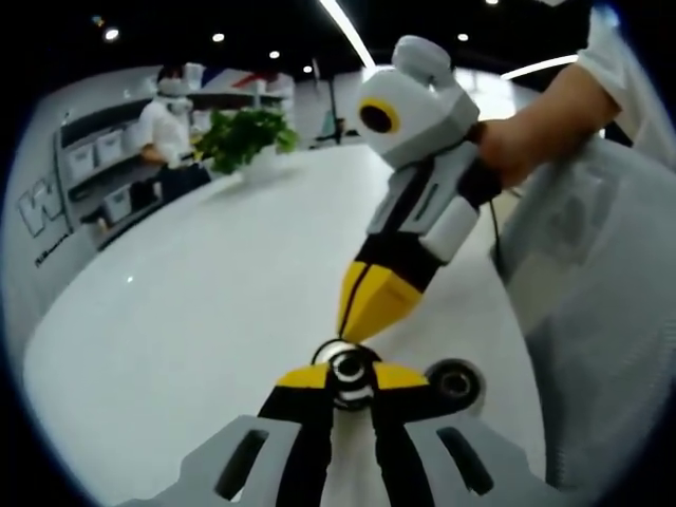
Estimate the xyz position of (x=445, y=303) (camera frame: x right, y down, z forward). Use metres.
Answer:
(0.089, 0.040, 0.184)

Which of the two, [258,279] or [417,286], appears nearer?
[417,286]

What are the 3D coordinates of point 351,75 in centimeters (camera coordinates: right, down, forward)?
(12.7, -408.4, 377.9)

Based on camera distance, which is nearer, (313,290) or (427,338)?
(427,338)

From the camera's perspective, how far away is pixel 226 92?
197.2cm

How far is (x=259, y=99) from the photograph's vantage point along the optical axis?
8.574 feet

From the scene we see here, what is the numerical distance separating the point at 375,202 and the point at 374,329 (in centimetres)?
32.3

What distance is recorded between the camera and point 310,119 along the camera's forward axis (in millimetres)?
4233

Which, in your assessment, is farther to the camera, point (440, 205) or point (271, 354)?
point (271, 354)

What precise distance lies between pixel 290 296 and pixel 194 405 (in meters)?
0.14

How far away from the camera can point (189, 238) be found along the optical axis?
1.284 feet

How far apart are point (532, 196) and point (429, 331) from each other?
197 mm

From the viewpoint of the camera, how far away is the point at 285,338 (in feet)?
0.56

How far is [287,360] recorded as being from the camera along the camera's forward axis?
0.503 feet

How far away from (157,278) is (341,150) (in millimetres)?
1336

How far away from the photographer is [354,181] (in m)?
0.57

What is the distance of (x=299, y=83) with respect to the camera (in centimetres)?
385.5
